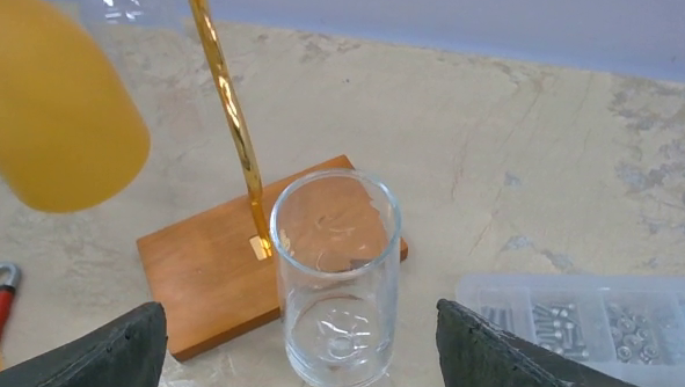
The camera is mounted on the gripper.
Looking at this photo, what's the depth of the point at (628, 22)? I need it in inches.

around 22.0 inches

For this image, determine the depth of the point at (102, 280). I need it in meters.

around 0.439 meters

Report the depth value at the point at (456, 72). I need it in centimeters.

around 59.3 centimeters

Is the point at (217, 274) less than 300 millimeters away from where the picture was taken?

no

